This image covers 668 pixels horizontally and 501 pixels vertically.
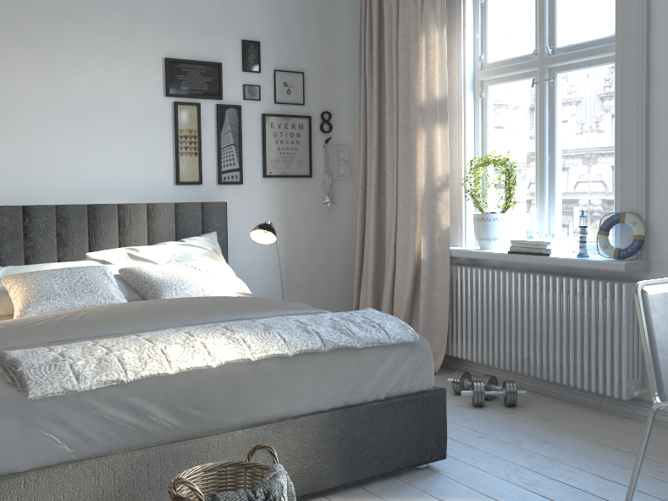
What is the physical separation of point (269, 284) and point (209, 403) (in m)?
2.62

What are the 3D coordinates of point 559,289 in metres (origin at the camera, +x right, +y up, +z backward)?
(1.13, -0.19, -3.77)

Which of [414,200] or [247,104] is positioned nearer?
[414,200]

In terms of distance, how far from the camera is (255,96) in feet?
15.9

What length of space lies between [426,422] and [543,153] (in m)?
1.86

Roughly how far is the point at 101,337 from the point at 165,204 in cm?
162

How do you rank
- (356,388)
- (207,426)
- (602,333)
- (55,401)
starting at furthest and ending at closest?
1. (602,333)
2. (356,388)
3. (207,426)
4. (55,401)

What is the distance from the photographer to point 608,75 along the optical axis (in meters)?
3.76

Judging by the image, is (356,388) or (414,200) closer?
(356,388)

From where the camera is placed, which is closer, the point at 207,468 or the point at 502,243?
the point at 207,468

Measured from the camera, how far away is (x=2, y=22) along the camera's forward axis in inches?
158

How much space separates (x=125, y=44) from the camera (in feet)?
14.4

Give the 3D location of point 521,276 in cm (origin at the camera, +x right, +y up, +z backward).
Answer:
(99, -14, -398)

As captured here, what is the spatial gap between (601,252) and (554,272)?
276mm

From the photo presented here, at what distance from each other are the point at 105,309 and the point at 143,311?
0.17 meters

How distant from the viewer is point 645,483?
276 cm

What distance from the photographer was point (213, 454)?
2.41 metres

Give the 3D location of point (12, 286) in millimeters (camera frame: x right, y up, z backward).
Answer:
(-1478, -165, -3468)

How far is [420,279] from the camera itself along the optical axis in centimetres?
457

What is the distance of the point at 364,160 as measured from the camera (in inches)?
194

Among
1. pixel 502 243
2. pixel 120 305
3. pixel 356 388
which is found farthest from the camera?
pixel 502 243

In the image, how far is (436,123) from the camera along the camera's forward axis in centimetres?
438

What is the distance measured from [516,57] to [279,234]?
187 centimetres
